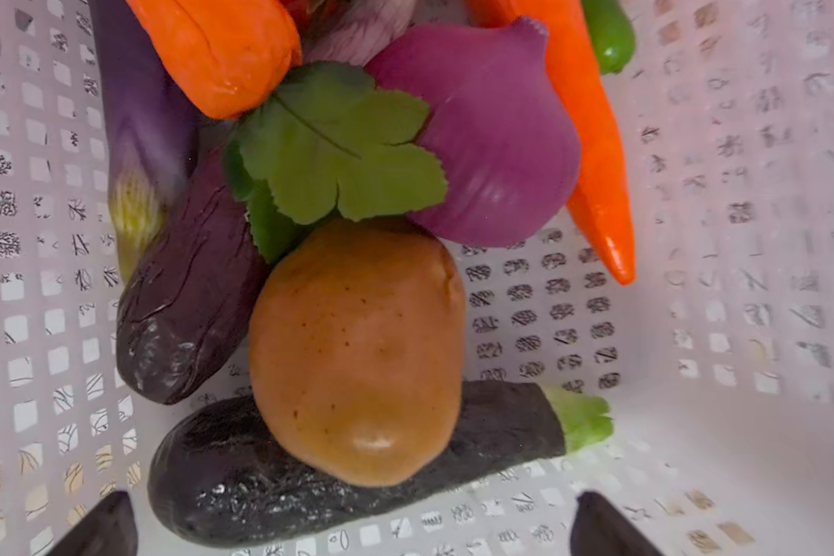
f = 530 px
Which border of the image, left or right, is nearer to the dark eggplant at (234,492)?
(1) left
(2) right
(1)
If the image is split into two equal columns numbered 0 and 1 from the right, which holds the dark eggplant, column 1 or column 0?
(1) column 1
(2) column 0
(1)
Is the gripper's horizontal pixel coordinate smaller or larger than the purple onion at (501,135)'s, when x is measured from the left edge of the camera image?
(1) smaller
(2) larger
(1)
